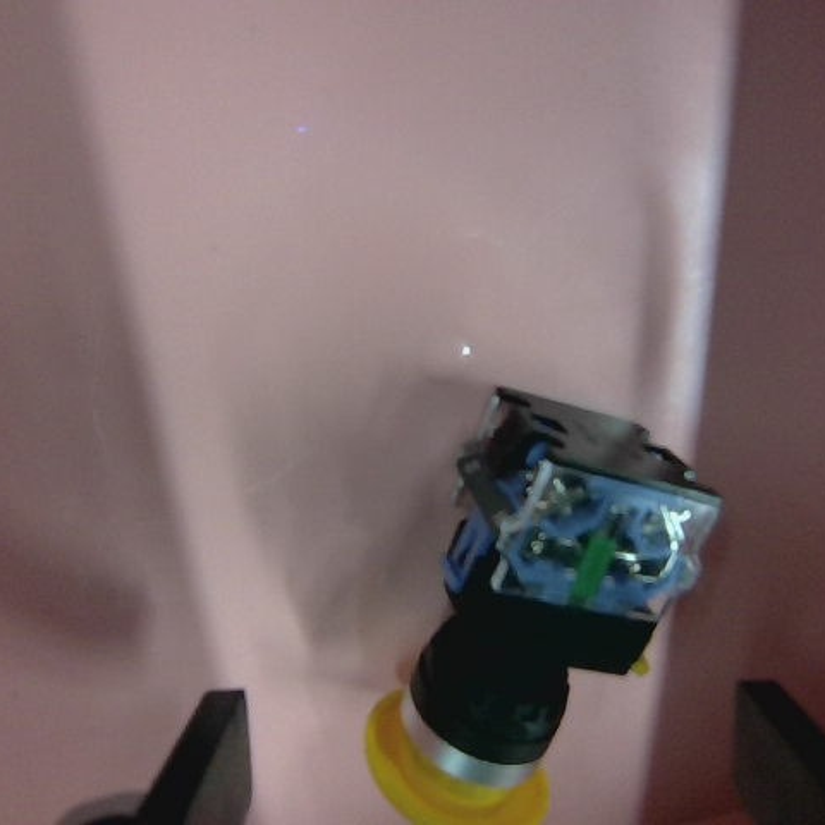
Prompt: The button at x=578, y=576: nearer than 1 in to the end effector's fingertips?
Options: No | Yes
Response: No

